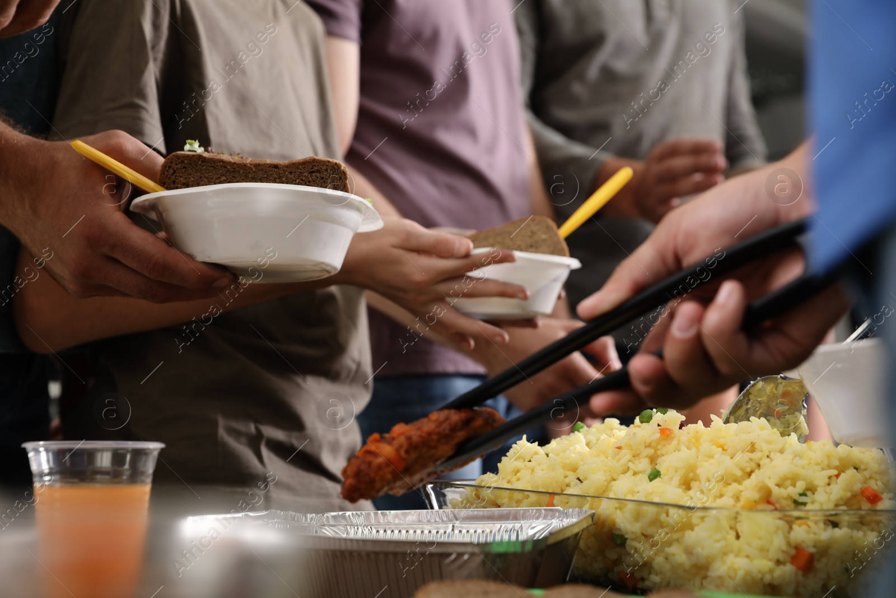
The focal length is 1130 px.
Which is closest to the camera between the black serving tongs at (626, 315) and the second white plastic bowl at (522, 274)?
the black serving tongs
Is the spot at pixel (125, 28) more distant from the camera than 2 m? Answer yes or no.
no
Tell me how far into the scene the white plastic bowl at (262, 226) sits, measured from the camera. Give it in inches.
about 23.8 in
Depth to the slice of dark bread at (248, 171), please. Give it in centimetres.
about 63.8 cm
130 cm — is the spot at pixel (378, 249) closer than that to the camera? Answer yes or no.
yes
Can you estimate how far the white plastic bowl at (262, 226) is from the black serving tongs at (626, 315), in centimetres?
about 22.8 cm
